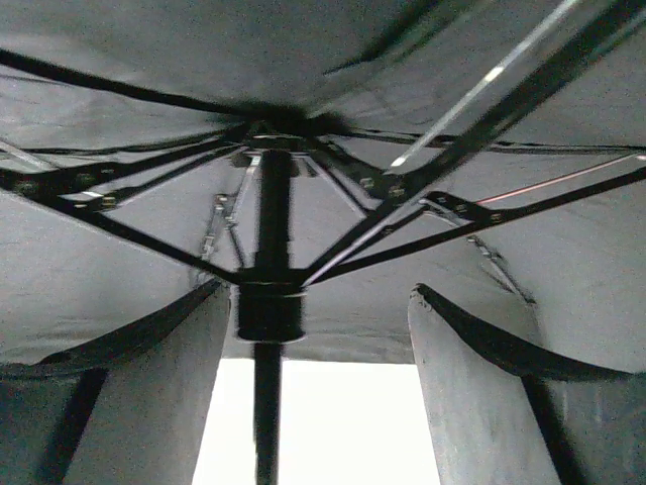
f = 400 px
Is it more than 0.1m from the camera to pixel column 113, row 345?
No.
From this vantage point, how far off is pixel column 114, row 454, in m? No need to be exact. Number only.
0.07
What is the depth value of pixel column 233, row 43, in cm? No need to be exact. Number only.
16
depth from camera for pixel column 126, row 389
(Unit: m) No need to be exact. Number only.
0.07
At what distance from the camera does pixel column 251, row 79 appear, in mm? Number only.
175
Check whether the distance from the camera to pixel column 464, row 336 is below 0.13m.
Yes.
